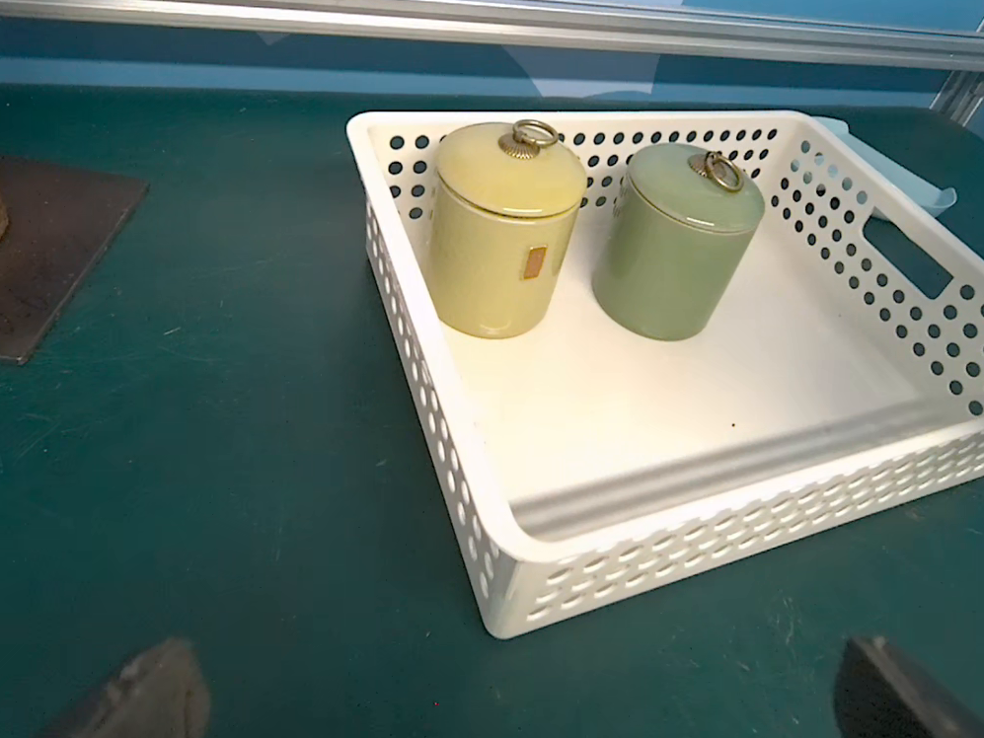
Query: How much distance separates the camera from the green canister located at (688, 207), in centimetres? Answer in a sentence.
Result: From the lens, the green canister located at (688, 207) is about 34.4 centimetres away.
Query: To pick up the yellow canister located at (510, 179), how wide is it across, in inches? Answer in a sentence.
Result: The yellow canister located at (510, 179) has a width of 2.8 inches.
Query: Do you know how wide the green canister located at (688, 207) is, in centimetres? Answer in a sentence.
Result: Width-wise, the green canister located at (688, 207) comes in at 7.2 centimetres.
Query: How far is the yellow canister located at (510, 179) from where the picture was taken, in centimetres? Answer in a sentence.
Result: The depth of the yellow canister located at (510, 179) is 32.1 centimetres.
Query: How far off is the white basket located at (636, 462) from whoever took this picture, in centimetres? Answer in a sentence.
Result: From where the picture was taken, the white basket located at (636, 462) is about 32.6 centimetres away.
